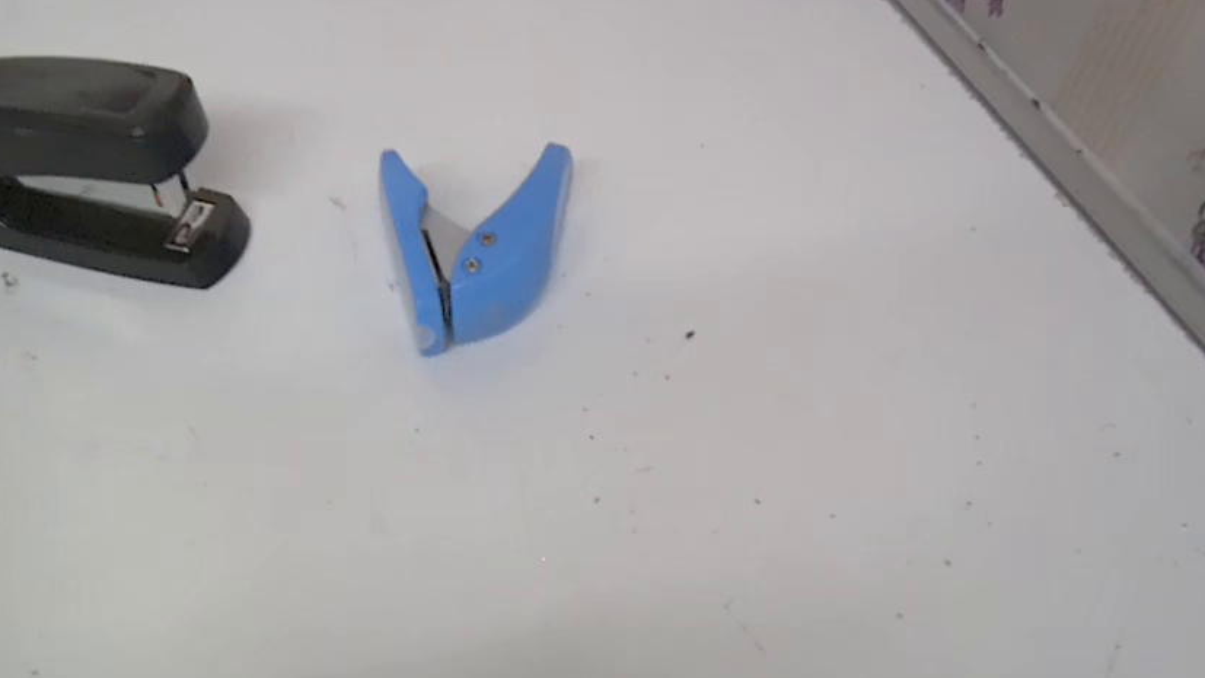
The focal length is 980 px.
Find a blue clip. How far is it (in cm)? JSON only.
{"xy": [472, 277], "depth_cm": 24.0}
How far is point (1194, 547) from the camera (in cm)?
22.1
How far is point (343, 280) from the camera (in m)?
0.266
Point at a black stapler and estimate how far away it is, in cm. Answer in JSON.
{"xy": [35, 156], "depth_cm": 24.9}
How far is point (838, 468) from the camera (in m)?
0.231
